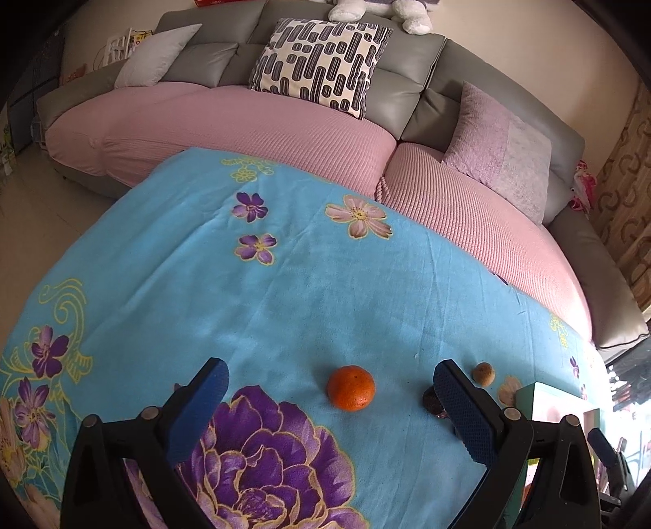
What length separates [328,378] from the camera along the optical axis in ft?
0.601

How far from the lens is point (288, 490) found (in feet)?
0.406

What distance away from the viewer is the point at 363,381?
0.167 metres

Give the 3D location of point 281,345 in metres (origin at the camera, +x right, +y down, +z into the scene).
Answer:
(-0.038, 0.045, 0.187)

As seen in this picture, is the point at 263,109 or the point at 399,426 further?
the point at 263,109

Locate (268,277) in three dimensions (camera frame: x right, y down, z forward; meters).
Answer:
(-0.055, -0.009, 0.218)

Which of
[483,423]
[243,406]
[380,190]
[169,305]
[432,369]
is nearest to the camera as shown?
[483,423]

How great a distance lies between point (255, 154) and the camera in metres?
0.373

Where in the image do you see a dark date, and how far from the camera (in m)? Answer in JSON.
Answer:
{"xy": [430, 401], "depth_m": 0.178}

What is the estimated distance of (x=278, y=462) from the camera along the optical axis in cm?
13.4

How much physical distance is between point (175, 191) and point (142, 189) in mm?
49

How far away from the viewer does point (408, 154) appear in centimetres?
61.6

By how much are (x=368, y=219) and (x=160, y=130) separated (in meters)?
0.508

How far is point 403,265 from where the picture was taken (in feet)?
0.908

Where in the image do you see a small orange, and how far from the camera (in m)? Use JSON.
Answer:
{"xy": [351, 388], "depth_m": 0.161}

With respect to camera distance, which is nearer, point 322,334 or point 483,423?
point 483,423

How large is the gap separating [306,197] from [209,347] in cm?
21.1

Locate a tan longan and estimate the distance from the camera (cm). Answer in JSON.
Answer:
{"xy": [483, 373], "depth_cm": 20.7}

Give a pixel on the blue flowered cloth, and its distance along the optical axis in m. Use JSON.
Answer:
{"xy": [285, 293], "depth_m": 0.214}

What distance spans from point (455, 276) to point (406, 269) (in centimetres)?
7.8

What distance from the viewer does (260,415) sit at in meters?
0.151
